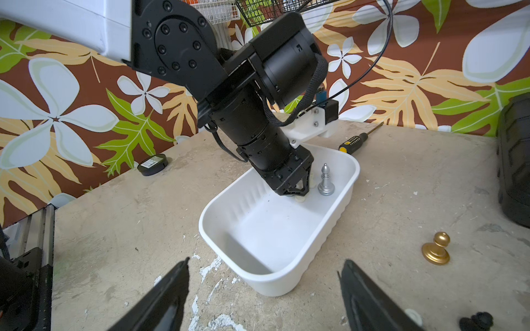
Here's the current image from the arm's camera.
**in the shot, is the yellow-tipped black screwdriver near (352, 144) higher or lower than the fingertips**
higher

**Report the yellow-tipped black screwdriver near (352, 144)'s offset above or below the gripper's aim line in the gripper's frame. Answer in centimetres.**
down 5.6 centimetres

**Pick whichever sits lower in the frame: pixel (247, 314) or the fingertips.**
pixel (247, 314)

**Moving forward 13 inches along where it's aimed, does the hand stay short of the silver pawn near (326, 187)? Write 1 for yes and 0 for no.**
0

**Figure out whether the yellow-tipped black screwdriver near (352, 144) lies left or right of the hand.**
right

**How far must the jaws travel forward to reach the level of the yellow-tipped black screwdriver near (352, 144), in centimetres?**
32.4 centimetres

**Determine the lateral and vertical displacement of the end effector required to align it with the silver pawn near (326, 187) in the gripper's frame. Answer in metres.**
right 0.109 metres and down 0.094 metres

